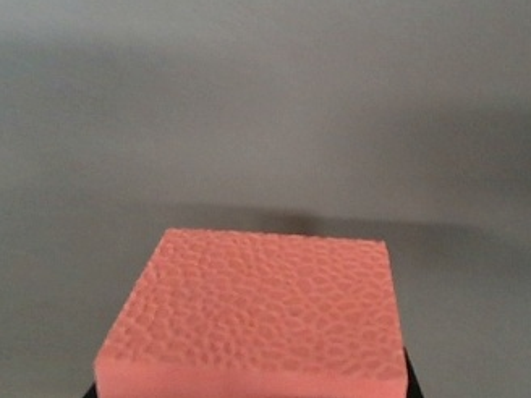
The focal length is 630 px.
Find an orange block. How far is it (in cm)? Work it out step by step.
Pixel: (253, 363)
Edge pixels: (96, 383), (405, 383)
Size in pixels = 405 − 96 = 309 px
Physical size ≈ 5.8 cm
Distance = focal length × physical size / size in pixels = 630 × 5.8 / 309 = 11.8 cm
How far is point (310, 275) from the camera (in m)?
0.147
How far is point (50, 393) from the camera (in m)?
0.231
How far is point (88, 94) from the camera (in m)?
0.204
